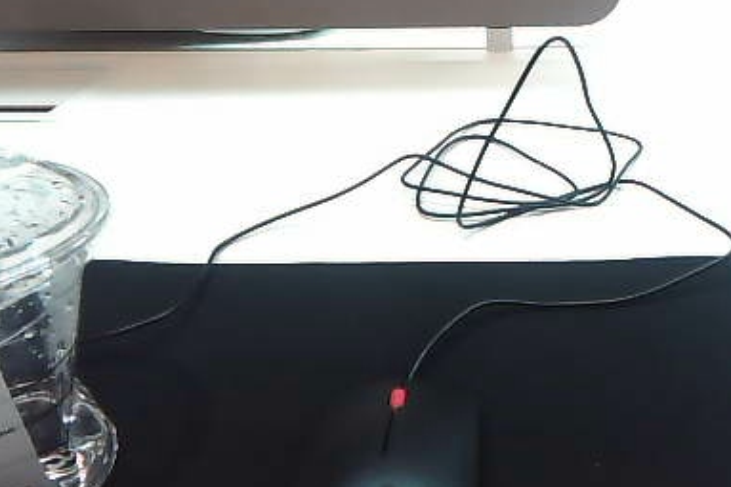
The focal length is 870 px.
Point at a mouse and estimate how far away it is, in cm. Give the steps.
Pixel: (409, 440)
Edges: (305, 461), (478, 472)
Size in pixels = sqrt((478 - 305)^2 + (472 - 461)^2) = 173 px
Real size: about 5.6 cm
Distance from the camera = focal length * real size / size in pixels = 870 * 5.6 / 173 = 28.2 cm
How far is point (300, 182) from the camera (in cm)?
52.2
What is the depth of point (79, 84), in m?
0.685
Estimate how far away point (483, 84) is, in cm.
65.4
